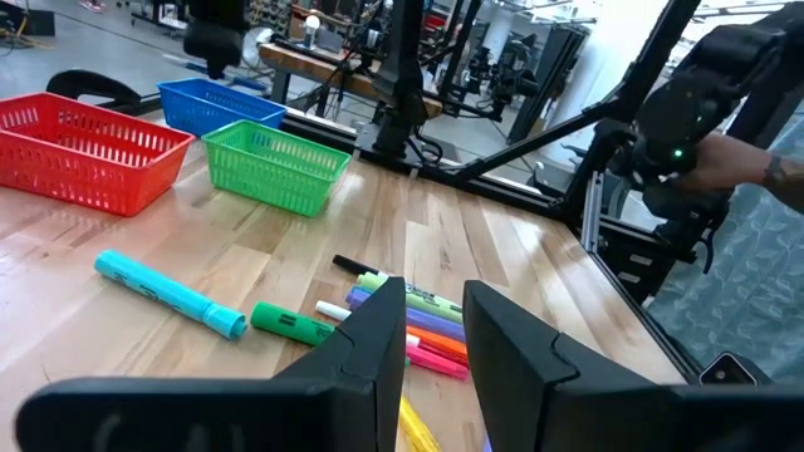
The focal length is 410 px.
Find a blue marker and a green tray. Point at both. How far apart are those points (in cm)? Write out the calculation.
Blue marker: pixel (121, 269), depth: about 29.9 cm
Green tray: pixel (271, 167), depth: about 45.4 cm
Offset across the image: about 11.7 cm
Depth offset = 45.4 - 29.9 = 15.5 cm
Straight-line distance = sqrt(offset across the image^2 + depth offset^2) = sqrt(11.7^2 + 15.5^2) = 19.4 cm
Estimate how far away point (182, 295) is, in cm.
29.4
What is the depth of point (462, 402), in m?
0.31
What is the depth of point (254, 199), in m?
0.49
